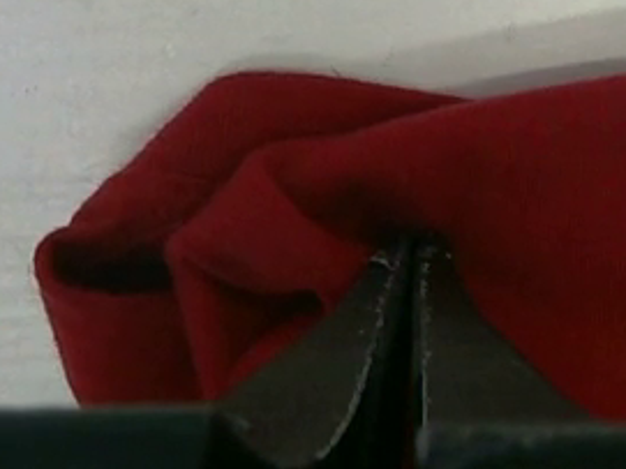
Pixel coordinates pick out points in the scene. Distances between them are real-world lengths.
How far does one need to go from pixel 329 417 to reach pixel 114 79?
0.082m

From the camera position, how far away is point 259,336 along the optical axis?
0.149 metres

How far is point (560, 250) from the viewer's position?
0.460 ft

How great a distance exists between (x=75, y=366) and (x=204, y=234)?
33mm

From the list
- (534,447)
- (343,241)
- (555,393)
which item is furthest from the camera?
(343,241)

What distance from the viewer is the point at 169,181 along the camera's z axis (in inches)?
5.67

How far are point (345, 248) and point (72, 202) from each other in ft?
0.152

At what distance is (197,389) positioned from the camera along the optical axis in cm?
15.6

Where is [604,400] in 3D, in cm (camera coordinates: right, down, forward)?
(4.9, 2.8, 14.8)

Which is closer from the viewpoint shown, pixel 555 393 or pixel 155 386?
pixel 555 393

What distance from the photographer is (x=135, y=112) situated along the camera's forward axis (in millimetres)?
147

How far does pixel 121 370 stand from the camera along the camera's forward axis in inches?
6.11

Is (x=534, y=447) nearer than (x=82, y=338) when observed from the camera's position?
Yes

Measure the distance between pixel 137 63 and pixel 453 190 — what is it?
0.053 meters

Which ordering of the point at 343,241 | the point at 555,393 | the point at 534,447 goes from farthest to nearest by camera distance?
the point at 343,241 > the point at 555,393 > the point at 534,447

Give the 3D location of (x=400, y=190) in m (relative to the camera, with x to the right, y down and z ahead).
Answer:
(0.013, -0.007, 0.137)

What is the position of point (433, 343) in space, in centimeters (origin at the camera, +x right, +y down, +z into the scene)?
(1.3, 1.2, 10.0)

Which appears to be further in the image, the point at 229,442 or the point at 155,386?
the point at 155,386

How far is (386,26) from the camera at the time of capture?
0.139m

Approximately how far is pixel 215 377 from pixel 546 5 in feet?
0.260

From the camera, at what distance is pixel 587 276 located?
14.1 centimetres

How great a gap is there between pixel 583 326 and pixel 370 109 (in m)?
0.050

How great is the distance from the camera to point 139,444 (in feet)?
0.118
